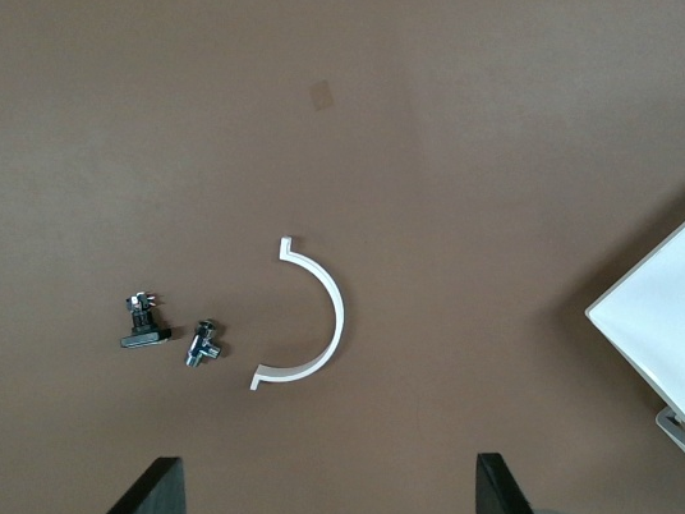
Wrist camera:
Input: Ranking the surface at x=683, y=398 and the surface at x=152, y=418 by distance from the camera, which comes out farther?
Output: The surface at x=152, y=418.
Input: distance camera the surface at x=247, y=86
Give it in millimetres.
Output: 572mm.
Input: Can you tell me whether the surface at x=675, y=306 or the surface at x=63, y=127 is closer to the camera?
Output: The surface at x=675, y=306.
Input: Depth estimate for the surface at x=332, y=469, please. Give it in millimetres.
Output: 637mm.
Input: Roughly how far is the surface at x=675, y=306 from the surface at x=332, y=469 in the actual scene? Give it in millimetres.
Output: 449mm.
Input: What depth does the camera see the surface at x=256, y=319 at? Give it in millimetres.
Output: 613mm.
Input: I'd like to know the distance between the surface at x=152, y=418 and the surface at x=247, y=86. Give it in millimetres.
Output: 433mm.
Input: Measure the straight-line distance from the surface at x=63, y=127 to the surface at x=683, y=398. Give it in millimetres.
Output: 763mm.
